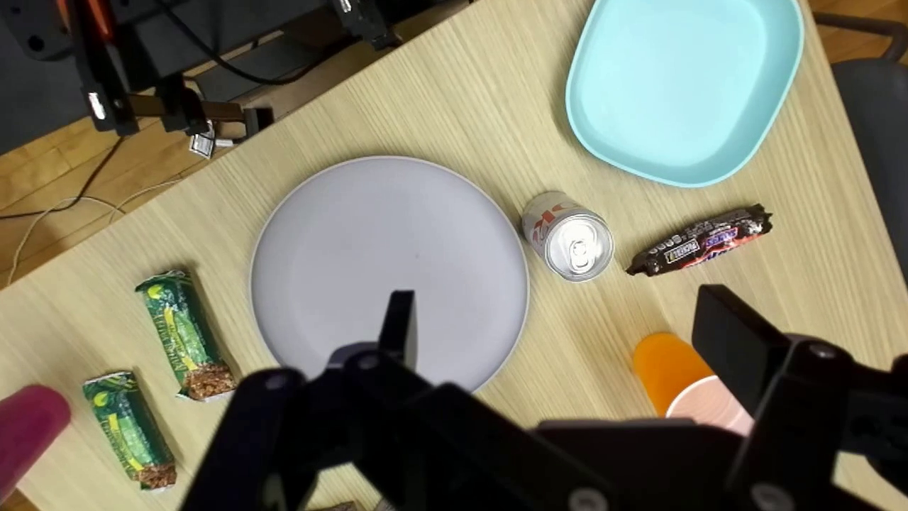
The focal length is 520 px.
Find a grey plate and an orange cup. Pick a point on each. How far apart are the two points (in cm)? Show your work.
Grey plate: at (390, 248), depth ≈ 49.4 cm
Orange cup: at (667, 368), depth ≈ 46.8 cm
Offset in the image plane ≈ 27.6 cm
Depth offset = 49.4 - 46.8 = 2.6 cm
Distance = √(offset in the image plane² + depth offset²) = √(27.6² + 2.6²) = 27.7 cm
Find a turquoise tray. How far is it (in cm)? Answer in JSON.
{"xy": [682, 91], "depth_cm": 46.9}
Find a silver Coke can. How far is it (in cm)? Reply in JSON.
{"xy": [567, 237], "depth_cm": 39.5}
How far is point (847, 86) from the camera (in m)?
0.75
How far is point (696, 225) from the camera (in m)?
0.49
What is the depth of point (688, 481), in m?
0.08
